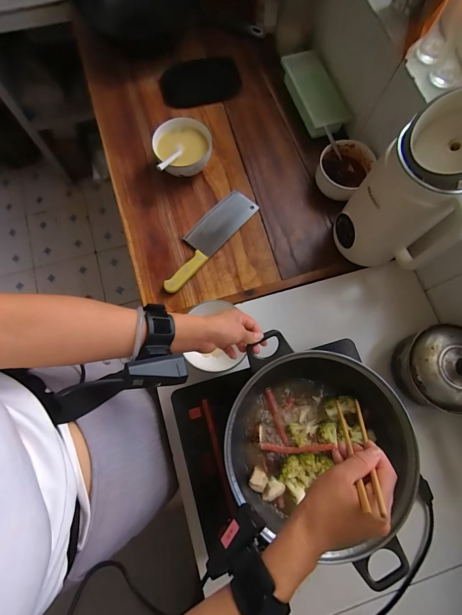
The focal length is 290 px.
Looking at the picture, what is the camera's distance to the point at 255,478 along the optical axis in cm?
45.9

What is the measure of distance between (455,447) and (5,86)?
1.799 meters

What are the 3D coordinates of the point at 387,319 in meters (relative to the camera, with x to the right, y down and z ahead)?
(0.384, 0.030, 0.724)

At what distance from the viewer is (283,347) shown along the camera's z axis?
0.460 meters

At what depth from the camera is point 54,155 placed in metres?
1.493

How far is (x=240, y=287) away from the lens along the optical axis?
25.40 inches

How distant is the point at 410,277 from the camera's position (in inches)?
25.00

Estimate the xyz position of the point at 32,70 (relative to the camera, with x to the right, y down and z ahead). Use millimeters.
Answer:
(-730, -871, 1083)

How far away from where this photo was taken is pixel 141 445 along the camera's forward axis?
1.402ft

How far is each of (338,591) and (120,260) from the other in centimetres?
139.6

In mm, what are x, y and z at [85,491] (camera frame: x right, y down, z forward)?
(-152, 192, 308)

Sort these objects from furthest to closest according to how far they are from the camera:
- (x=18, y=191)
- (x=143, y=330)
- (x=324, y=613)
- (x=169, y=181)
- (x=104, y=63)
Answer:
(x=18, y=191) → (x=104, y=63) → (x=169, y=181) → (x=324, y=613) → (x=143, y=330)

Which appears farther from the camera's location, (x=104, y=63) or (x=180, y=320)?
(x=104, y=63)

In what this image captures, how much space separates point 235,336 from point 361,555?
33.2 centimetres

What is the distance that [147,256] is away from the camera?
65.8 centimetres

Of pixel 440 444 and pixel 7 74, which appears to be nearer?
pixel 440 444

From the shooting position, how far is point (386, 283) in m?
0.671

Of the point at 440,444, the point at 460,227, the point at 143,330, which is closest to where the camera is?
the point at 143,330

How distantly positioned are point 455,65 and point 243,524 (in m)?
0.772

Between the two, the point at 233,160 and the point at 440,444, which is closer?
the point at 440,444

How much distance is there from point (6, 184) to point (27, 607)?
2011 millimetres

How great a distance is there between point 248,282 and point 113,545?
48.4cm

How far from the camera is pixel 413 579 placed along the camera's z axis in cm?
51.0
